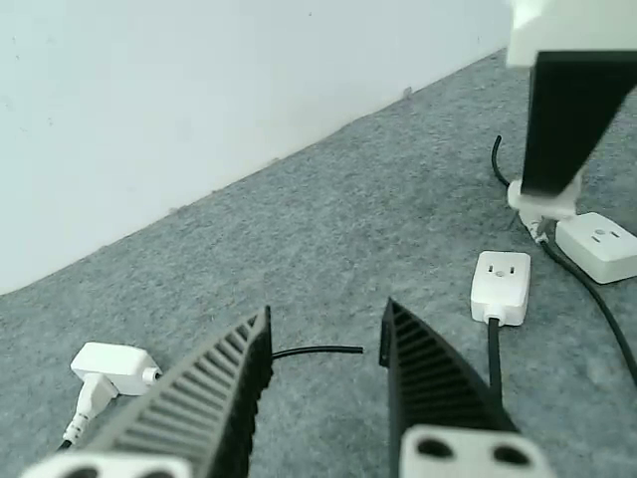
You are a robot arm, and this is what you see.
Is the white plug located at (542, 198) more in the foreground than the pale wall located at (198, 119)? Yes or no?
yes

Is the white socket located at (110, 361) more in the foreground than point (250, 159)? Yes or no?
yes

Is point (215, 280) more in the foreground than point (563, 434)? Yes or no?
no

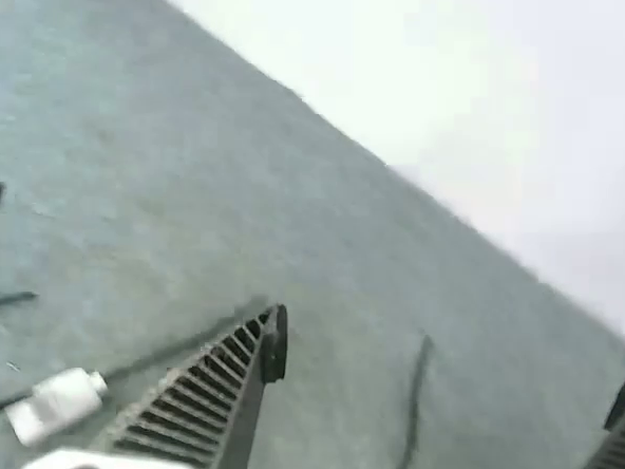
Is the white plug located at (56, 401) more in the foreground than point (478, 233)? Yes or no?
yes

Is point (463, 400) more in the foreground than point (313, 141)? Yes or no?
yes

Is point (29, 337) more in the foreground than point (525, 346)? Yes or no?
yes

